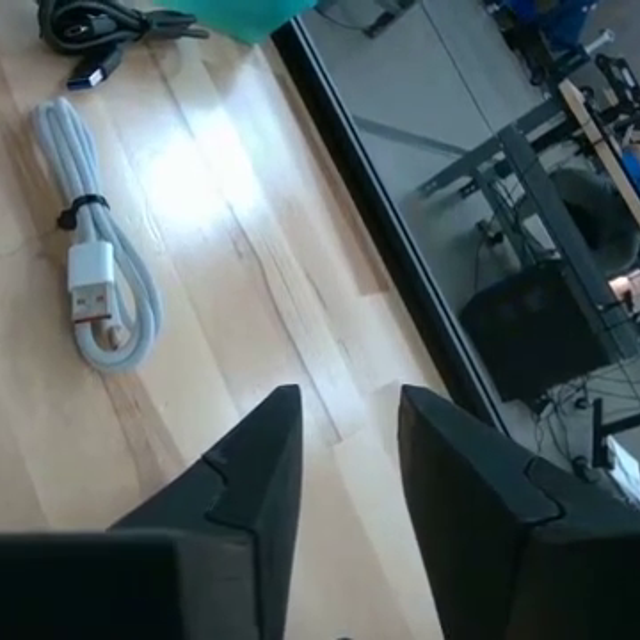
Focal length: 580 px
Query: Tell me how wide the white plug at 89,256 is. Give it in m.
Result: 0.016 m
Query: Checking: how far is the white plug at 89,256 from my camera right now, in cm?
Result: 19.1 cm
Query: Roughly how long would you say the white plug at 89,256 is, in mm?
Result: 26 mm
